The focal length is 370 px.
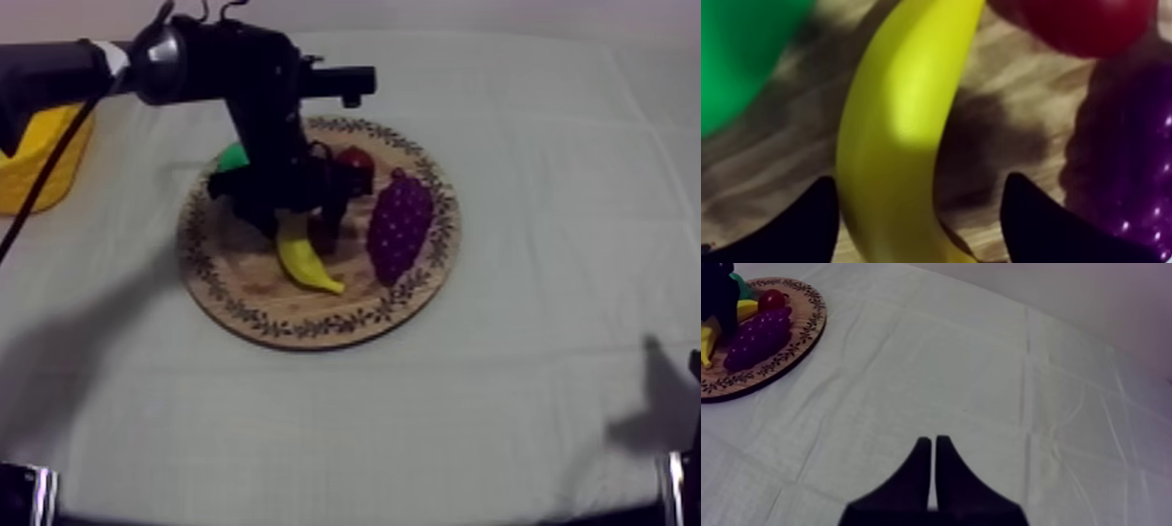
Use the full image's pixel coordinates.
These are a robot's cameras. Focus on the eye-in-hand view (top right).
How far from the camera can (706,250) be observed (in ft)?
0.48

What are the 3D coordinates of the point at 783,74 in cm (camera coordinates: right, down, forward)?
(-5.6, -2.1, 12.4)

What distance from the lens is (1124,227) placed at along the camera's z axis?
13.5cm

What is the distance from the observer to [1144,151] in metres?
0.12

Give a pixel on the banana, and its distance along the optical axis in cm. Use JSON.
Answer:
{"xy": [905, 118], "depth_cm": 9.8}

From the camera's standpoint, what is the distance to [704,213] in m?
0.14

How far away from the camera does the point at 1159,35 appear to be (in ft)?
0.45

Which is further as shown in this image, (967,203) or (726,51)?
(967,203)

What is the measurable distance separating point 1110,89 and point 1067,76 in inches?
0.93

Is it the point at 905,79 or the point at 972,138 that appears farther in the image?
the point at 972,138

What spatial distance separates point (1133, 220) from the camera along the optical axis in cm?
12.8

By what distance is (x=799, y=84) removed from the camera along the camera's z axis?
0.13 meters

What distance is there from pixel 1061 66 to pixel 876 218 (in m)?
0.09

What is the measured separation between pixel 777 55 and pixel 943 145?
0.260 feet

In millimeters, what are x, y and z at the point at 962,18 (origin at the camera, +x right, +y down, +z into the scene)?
(8, -31, 98)

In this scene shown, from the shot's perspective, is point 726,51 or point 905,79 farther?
point 905,79

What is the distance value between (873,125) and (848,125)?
12mm

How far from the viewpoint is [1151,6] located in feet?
0.28
